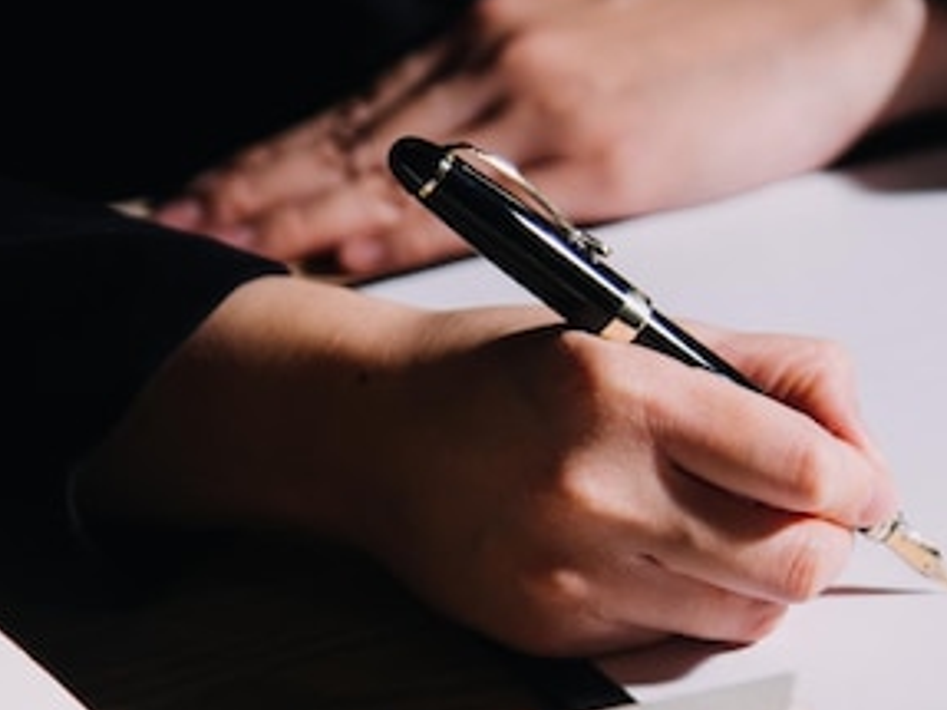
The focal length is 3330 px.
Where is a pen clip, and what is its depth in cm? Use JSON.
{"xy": [526, 196], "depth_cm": 66.2}
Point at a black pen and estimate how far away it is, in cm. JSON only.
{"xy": [575, 275], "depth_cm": 64.5}
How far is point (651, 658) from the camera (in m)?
0.656
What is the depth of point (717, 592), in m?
0.647
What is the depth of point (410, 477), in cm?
66.8
